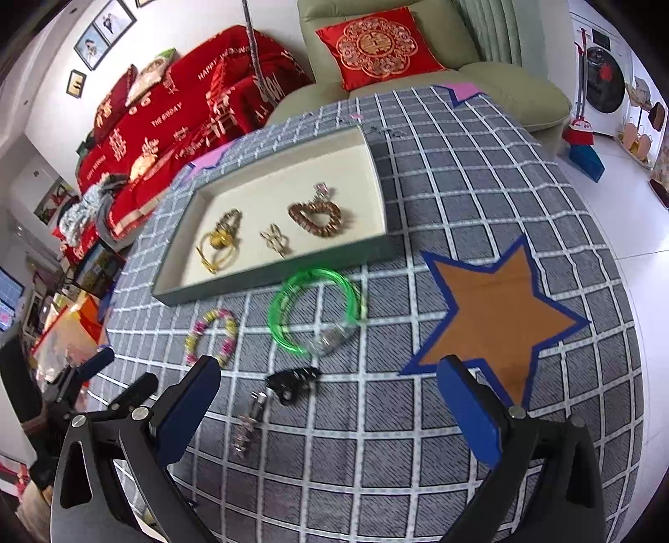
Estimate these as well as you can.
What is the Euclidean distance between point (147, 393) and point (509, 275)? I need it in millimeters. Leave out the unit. 305
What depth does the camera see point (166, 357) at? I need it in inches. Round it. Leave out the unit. 10
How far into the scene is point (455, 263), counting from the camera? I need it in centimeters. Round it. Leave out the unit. 19
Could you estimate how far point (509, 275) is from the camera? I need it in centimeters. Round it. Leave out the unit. 17
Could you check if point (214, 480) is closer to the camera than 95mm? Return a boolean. false
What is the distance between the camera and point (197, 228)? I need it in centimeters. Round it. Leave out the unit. 36
